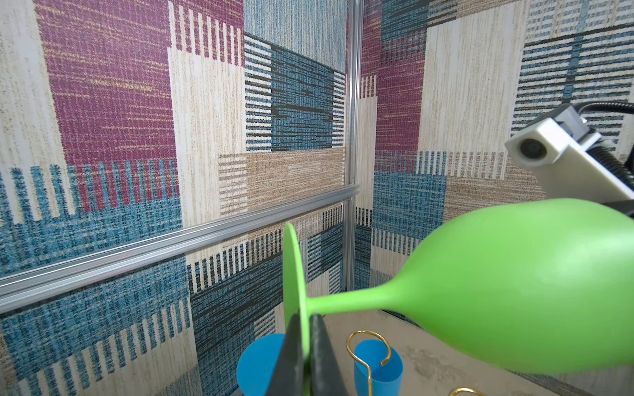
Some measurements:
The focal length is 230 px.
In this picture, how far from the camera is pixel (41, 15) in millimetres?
Seen from the camera, pixel (41, 15) lies at a depth of 245 millimeters.

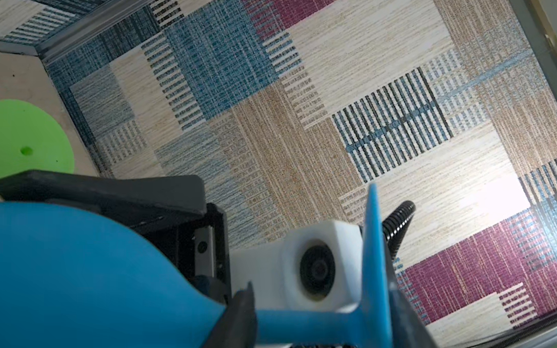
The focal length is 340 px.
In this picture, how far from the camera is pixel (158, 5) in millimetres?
Seen from the camera, pixel (158, 5) lies at a depth of 768 millimeters.

